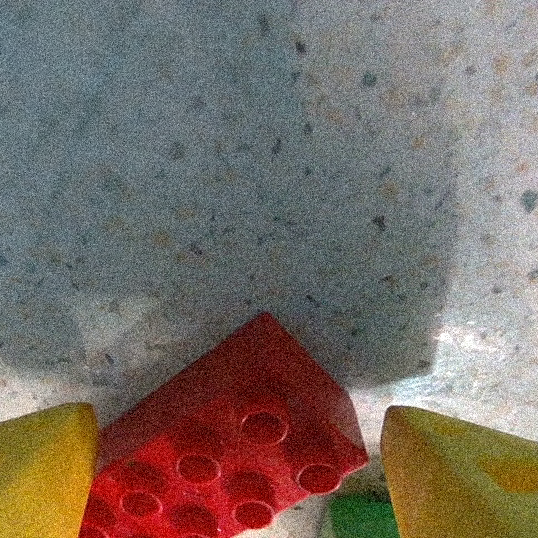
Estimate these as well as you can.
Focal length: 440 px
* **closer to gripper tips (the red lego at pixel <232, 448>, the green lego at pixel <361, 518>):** The red lego
